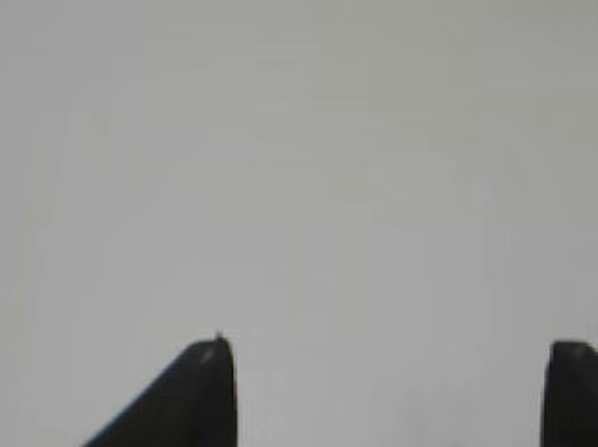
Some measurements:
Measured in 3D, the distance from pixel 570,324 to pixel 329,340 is 10.2 cm.
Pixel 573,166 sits 41.5 cm from the camera.
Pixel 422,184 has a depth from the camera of 40.8 cm.
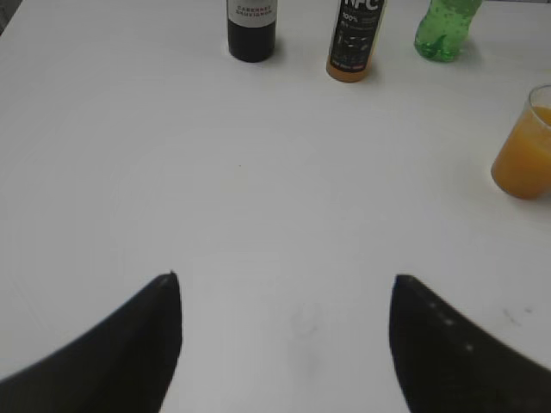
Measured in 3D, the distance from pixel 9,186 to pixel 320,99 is 34.5 cm.
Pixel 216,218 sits 40.2 cm from the camera.
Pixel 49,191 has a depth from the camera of 41.8 cm.
